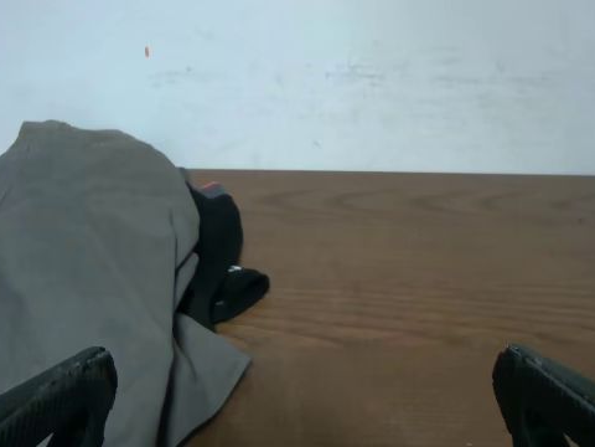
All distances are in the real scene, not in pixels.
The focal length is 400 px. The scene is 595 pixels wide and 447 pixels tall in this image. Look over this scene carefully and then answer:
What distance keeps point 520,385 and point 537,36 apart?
23.39 inches

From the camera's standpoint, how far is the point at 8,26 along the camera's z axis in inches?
20.41

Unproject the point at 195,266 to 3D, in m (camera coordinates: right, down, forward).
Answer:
(-0.086, 0.036, 0.342)

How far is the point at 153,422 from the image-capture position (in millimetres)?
214

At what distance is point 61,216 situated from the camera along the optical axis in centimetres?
31.4

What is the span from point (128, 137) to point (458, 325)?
0.469 m

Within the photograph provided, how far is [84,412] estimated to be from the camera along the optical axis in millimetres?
84

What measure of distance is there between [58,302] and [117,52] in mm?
397

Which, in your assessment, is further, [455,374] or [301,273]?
[301,273]

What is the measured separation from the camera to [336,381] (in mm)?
289

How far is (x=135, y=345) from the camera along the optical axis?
24.2cm

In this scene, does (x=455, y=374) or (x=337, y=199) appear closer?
(x=455, y=374)

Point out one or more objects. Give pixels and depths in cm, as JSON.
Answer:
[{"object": "white wall", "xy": [404, 75], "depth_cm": 55.0}]

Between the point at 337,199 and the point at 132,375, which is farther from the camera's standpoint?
the point at 337,199

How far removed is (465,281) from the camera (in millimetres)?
392

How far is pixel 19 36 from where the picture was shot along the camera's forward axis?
524 millimetres

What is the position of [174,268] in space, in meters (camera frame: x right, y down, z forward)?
(-0.094, 0.034, 0.309)

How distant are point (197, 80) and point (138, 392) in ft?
1.444
